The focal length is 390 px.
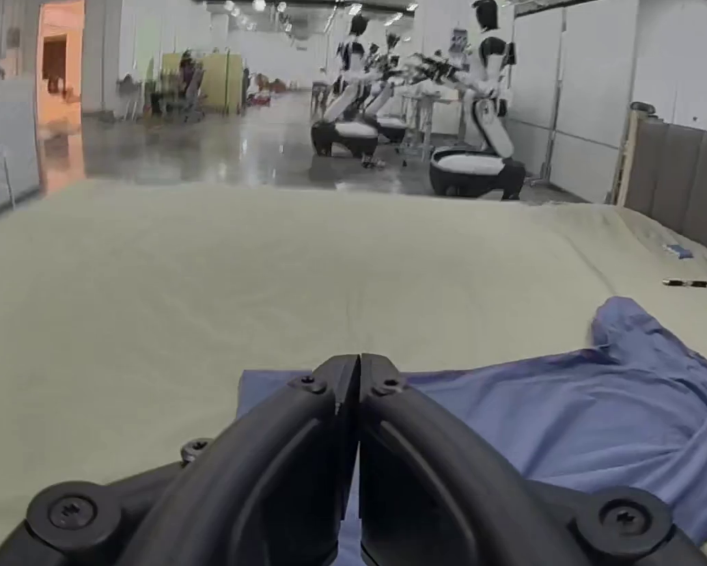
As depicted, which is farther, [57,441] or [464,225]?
[464,225]

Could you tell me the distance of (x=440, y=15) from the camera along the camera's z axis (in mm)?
5026

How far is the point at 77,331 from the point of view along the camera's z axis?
0.433 m

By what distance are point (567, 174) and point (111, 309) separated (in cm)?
374.4

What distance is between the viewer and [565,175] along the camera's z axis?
323.2cm

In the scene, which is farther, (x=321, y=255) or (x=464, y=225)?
(x=464, y=225)

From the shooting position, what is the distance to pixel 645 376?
0.425 m

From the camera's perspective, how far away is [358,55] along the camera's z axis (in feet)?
11.336

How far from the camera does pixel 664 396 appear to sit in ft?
1.276

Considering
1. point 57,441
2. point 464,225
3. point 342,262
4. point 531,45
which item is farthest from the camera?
point 531,45

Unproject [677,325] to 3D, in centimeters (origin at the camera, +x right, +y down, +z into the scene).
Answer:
(56.5, 11.1, 53.6)

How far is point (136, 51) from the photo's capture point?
216.14 inches

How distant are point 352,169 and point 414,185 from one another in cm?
73.6

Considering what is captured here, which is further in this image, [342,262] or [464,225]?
[464,225]

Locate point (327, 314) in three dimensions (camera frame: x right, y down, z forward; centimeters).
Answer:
(-3.6, 4.5, 55.3)

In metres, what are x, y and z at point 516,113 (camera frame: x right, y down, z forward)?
(1.959, -1.931, 4.031)

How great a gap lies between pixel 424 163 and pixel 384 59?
123.2 centimetres

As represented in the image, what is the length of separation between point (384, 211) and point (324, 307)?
490 mm

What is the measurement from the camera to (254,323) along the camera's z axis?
512 millimetres

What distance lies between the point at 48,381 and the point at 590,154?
363.2cm

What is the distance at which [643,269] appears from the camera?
2.405ft

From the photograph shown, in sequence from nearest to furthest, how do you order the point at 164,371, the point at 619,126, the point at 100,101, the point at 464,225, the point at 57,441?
the point at 57,441
the point at 164,371
the point at 464,225
the point at 619,126
the point at 100,101

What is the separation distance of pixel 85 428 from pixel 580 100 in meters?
3.827
